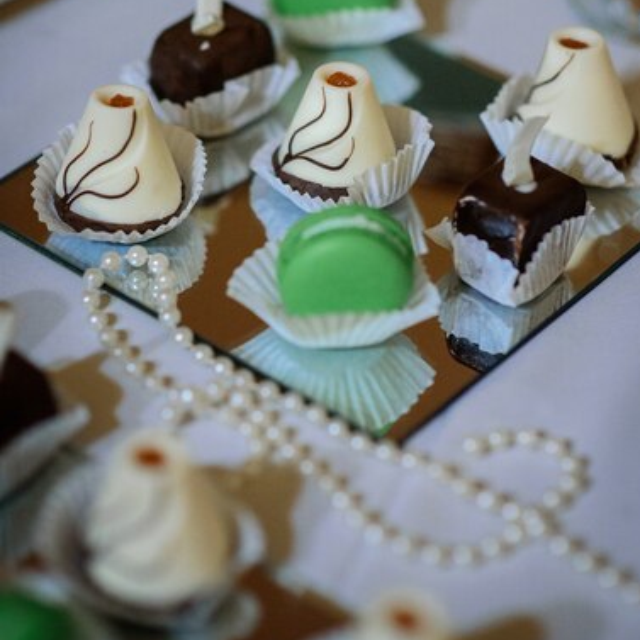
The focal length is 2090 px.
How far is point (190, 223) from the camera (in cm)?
73.8
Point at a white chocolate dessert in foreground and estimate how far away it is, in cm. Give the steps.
Location: (158, 527)
Edges: (145, 432), (168, 606)
Apparent span = √((168 − 145)² + (606 − 432)²) = 176 px
Real span ≈ 5.0 cm
Distance = focal length × real span / apparent span = 2090 × 5.0 / 176 = 59.4 cm
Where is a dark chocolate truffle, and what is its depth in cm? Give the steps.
Location: (516, 211)
Edges: (454, 224), (584, 196)
Apparent span = √((584 − 454)² + (224 − 196)²) = 133 px
Real span ≈ 4.4 cm
Distance = focal length × real span / apparent span = 2090 × 4.4 / 133 = 69.1 cm
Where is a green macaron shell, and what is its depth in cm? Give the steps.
Location: (345, 262)
Edges: (277, 270), (413, 255)
Apparent span = √((413 − 277)² + (270 − 255)²) = 137 px
Real span ≈ 4.4 cm
Distance = focal length × real span / apparent span = 2090 × 4.4 / 137 = 67.1 cm
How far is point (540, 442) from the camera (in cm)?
66.9
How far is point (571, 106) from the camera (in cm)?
74.7
